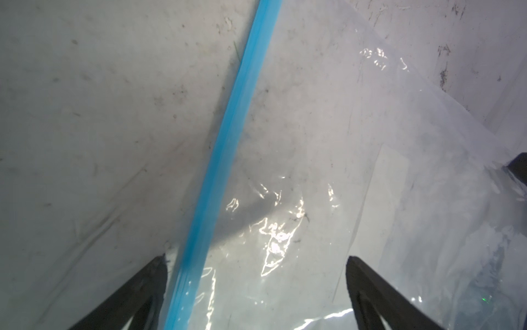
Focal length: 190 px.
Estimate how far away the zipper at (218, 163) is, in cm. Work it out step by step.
Physical size ≈ 1.2 cm
Edges: (209, 161), (231, 167)
Size in the image = √((231 − 209)² + (167 − 161)²) = 23 px
Distance from the camera = focal length × physical size / size in the image = 190 × 1.2 / 23 = 9.9 cm
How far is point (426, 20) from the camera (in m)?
0.17
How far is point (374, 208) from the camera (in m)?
0.17
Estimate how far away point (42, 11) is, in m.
0.07
